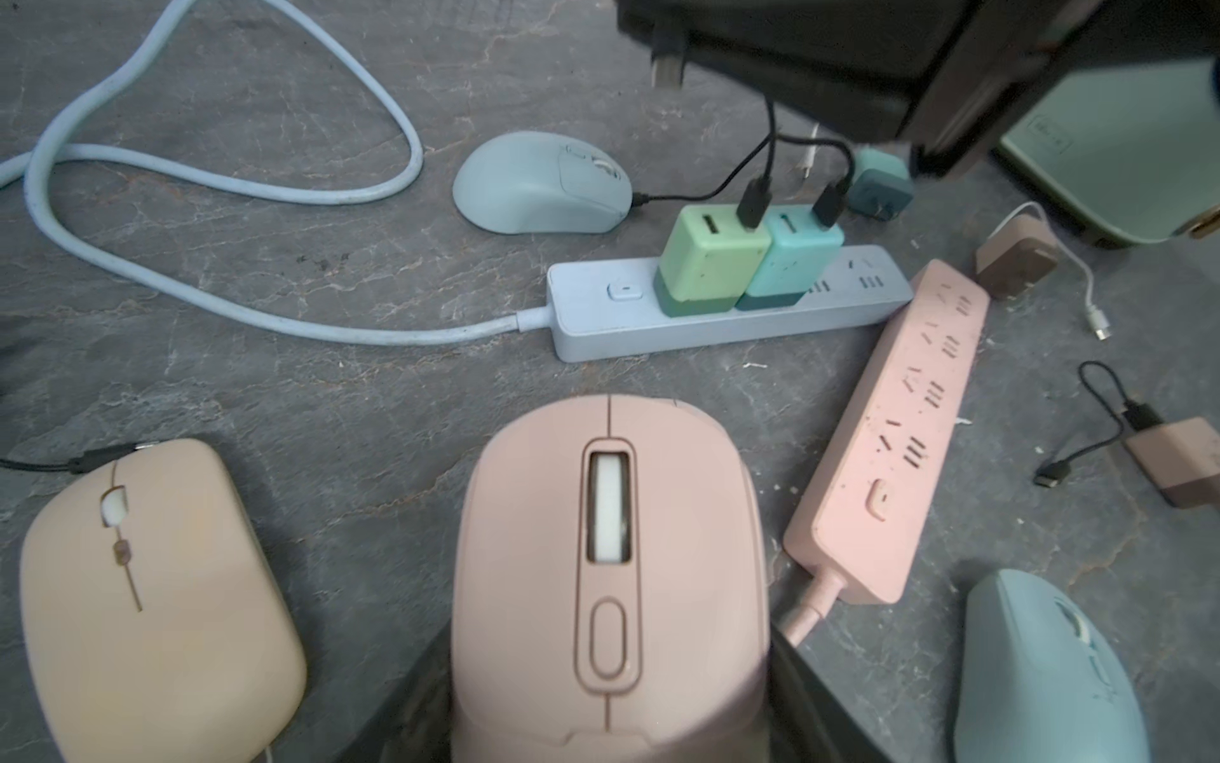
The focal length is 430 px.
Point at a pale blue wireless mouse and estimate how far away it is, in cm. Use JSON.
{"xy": [541, 185], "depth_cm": 24.4}
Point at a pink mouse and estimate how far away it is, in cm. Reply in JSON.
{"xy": [607, 562], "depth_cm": 7.3}
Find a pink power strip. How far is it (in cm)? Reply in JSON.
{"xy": [905, 423], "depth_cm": 22.0}
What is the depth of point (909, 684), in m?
0.190
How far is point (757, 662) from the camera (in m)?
0.071
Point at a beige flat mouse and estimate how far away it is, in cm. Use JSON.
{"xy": [157, 594], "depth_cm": 13.3}
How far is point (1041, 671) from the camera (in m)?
0.171
